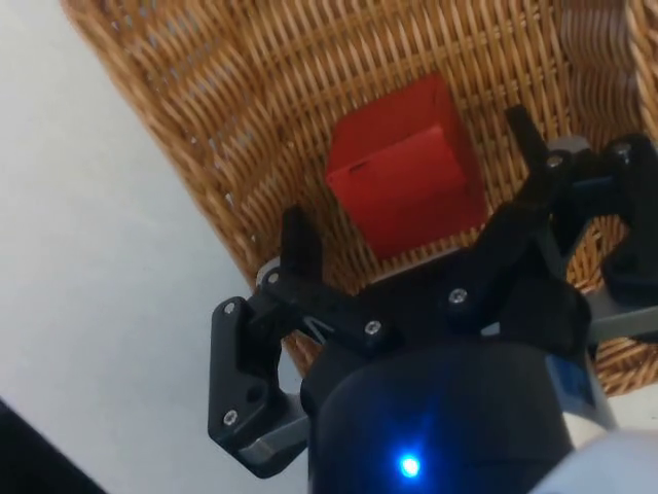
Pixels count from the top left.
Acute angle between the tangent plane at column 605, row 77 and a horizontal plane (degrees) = 76
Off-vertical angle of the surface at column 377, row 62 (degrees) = 88
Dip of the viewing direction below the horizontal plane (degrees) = 50
